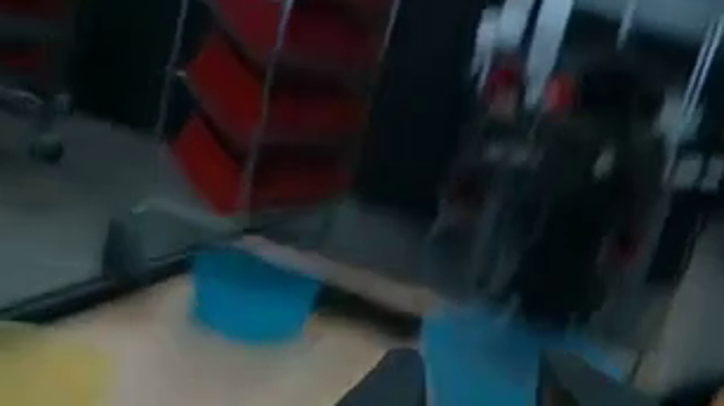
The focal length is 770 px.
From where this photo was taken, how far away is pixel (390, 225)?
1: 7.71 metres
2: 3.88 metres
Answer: 2
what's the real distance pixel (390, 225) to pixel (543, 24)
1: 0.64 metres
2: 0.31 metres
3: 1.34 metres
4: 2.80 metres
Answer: 3
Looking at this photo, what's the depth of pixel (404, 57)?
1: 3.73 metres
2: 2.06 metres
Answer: 1
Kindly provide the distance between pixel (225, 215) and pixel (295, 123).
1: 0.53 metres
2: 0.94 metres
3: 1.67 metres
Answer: 1
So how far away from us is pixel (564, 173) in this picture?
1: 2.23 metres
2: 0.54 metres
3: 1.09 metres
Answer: 2
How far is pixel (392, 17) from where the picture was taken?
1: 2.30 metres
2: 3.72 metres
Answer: 2
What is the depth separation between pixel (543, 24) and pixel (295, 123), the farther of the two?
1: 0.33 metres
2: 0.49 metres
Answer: 2
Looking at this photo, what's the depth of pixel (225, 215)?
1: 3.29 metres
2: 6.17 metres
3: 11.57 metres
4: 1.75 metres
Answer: 1
